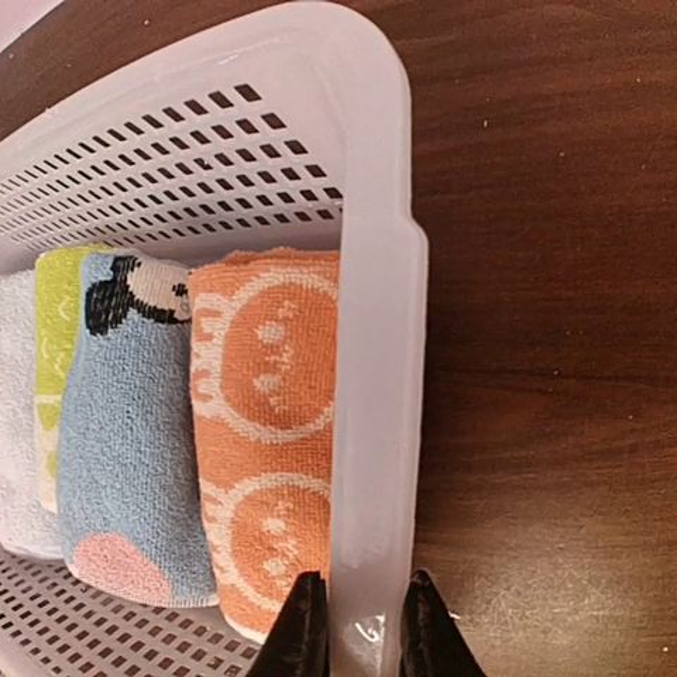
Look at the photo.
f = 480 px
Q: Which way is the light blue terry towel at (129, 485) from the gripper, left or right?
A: left
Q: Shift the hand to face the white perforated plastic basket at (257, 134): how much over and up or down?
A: 1.3 in left, 3.5 in up
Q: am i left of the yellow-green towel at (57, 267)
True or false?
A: false
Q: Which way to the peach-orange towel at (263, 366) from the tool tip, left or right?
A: left
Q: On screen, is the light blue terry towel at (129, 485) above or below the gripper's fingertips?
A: above
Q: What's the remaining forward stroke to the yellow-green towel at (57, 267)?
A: 5.4 in
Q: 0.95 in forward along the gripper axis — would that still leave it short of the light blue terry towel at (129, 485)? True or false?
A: true
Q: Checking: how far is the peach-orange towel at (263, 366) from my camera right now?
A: 5.2 in
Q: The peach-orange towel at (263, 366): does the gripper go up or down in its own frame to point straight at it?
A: up
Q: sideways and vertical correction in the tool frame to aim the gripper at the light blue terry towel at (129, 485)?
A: 3.2 in left, 0.8 in down
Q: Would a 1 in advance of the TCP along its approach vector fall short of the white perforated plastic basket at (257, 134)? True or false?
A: true
